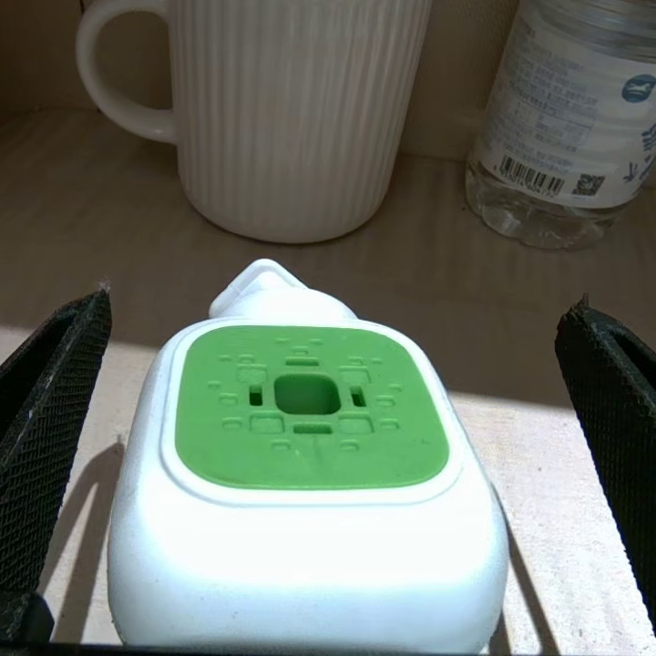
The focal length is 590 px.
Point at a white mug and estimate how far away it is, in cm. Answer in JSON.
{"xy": [292, 66], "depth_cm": 18.7}
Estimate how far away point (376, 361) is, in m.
0.09
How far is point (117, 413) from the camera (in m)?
0.17
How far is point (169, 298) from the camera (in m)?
0.21
